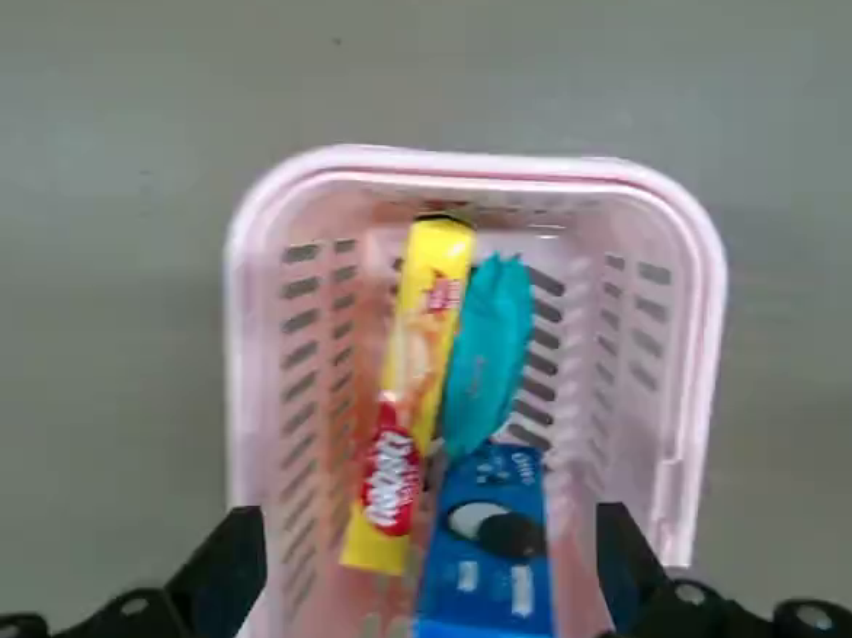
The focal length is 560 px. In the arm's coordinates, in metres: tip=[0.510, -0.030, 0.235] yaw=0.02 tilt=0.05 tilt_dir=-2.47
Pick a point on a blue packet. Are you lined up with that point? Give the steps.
Blue packet: at (483, 602)
Where the gripper would land: (467, 357)
Error right in the picture ≈ 0.011 m
Error up in the picture ≈ -0.080 m
Picture right, in the arm's axes = (cos(yaw), sin(yaw)) = (cos(0.02), sin(0.02)) = (1.000, 0.020)
Picture up, in the arm's axes = (-sin(yaw), cos(yaw)) = (-0.020, 1.000)
Move = error right · picture right + error up · picture up = 0.011 · (1.000, 0.020) + (-0.080) · (-0.020, 1.000) = (0.013, -0.080) m
New position = tip + move = (0.510, -0.030) + (0.013, -0.080) = (0.523, -0.110) m
Distance to move = √(0.013² + (-0.080)²) = 0.081 m
Lined up (within 0.02 m)? 0.081 ≥ 0.02, so no
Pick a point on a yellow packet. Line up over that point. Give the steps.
Yellow packet: at (441, 243)
Where the gripper would land: (467, 357)
Error right in the picture ≈ -0.010 m
Error up in the picture ≈ 0.068 m
Picture right, in the arm's axes = (cos(yaw), sin(yaw)) = (cos(0.02), sin(0.02)) = (1.000, 0.020)
Picture up, in the arm's axes = (-sin(yaw), cos(yaw)) = (-0.020, 1.000)
Move = error right · picture right + error up · picture up = -0.010 · (1.000, 0.020) + 0.068 · (-0.020, 1.000) = (-0.011, 0.068) m
New position = tip + move = (0.510, -0.030) + (-0.011, 0.068) = (0.499, 0.038) m
Distance to move = √((-0.011)² + 0.068²) = 0.069 m
Lined up before moving (within 0.02 m)? 0.069 ≥ 0.02, so no
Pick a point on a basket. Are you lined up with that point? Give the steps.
Basket: at (621, 253)
Where the gripper would land: (467, 357)
Error right in the picture ≈ 0.086 m
Error up in the picture ≈ 0.061 m
Picture right, in the arm's axes = (cos(yaw), sin(yaw)) = (cos(0.02), sin(0.02)) = (1.000, 0.020)
Picture up, in the arm's axes = (-sin(yaw), cos(yaw)) = (-0.020, 1.000)
Move = error right · picture right + error up · picture up = 0.086 · (1.000, 0.020) + 0.061 · (-0.020, 1.000) = (0.085, 0.063) m
New position = tip + move = (0.510, -0.030) + (0.085, 0.063) = (0.595, 0.033) m
Distance to move = √(0.085² + 0.063²) = 0.106 m
Lined up (within 0.02 m)? 0.106 ≥ 0.02, so no
